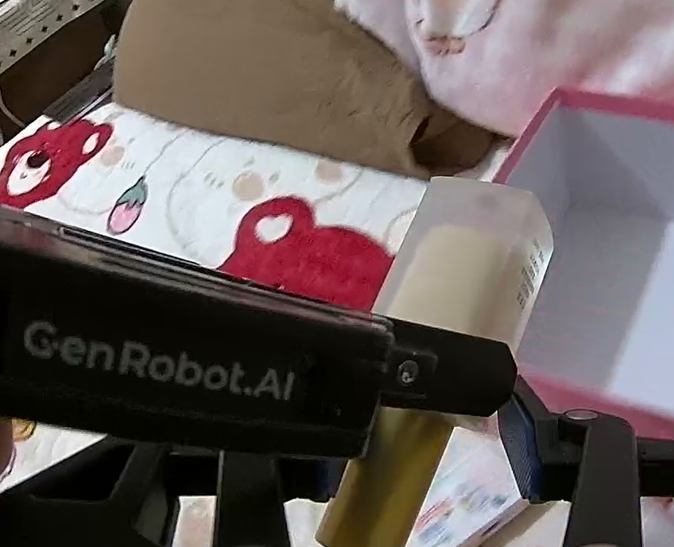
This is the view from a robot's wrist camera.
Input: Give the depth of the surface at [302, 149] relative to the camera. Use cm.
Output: 58.0 centimetres
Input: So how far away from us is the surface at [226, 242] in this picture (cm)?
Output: 54.6 centimetres
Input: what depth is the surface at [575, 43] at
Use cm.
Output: 36.6 centimetres
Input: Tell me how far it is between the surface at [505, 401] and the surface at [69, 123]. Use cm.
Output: 90.6 centimetres
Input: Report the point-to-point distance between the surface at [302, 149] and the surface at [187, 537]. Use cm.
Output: 37.4 centimetres
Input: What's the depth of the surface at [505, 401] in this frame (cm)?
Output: 11.6 centimetres
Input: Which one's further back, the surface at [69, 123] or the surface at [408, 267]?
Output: the surface at [69, 123]
